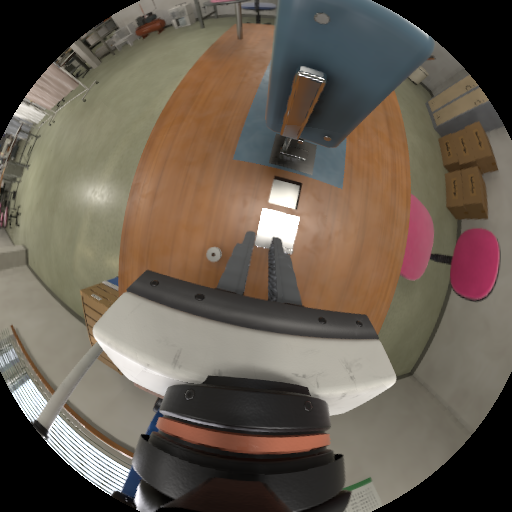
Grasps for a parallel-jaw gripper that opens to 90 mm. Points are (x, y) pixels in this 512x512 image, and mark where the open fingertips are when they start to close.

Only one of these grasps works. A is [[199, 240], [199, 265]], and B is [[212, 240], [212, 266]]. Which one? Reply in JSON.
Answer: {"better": "B", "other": "misses"}

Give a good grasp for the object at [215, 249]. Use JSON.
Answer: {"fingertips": [[201, 252], [228, 254]]}

